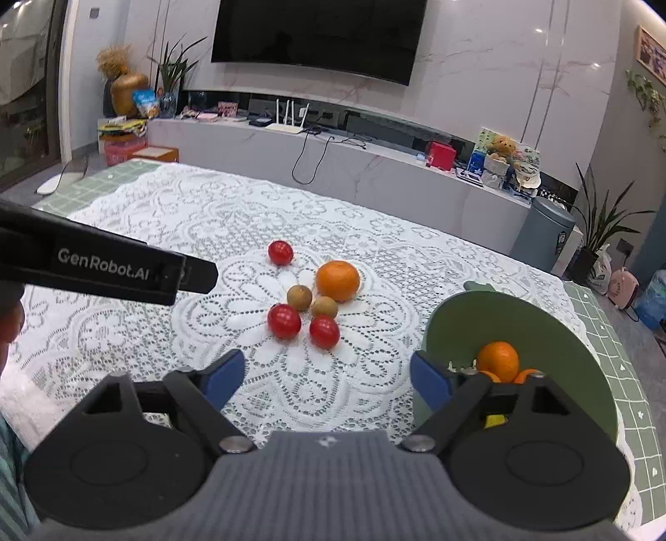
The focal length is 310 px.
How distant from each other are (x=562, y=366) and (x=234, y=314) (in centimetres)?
33.5

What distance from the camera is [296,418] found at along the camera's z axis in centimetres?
22.4

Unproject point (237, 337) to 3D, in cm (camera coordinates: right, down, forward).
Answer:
(-8.5, 5.4, 28.0)

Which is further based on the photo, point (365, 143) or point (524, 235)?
point (365, 143)

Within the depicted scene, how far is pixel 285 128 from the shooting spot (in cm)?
158.2

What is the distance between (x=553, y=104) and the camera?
3.951ft

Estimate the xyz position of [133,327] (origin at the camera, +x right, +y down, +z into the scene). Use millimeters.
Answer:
(-190, 46, 259)

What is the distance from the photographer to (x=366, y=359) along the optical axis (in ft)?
0.935

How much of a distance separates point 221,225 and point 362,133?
1496 millimetres

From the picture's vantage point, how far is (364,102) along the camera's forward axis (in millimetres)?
1552

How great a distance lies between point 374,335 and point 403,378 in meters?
0.057

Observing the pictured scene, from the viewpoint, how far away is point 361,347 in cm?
29.7

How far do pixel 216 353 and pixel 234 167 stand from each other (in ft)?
5.482

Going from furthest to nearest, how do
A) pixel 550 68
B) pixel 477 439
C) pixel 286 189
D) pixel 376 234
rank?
pixel 550 68
pixel 286 189
pixel 376 234
pixel 477 439

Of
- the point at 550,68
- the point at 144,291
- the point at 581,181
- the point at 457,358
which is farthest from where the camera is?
the point at 581,181

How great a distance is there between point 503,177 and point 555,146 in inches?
17.13

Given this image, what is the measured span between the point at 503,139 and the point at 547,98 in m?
0.412

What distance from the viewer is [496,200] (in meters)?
1.397

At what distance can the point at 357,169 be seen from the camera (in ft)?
5.017

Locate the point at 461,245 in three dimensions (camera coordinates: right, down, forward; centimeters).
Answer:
(24.1, -6.3, 52.7)

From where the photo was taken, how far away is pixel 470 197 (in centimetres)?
143.4

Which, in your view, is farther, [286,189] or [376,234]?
[286,189]

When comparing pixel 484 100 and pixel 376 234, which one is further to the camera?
pixel 484 100
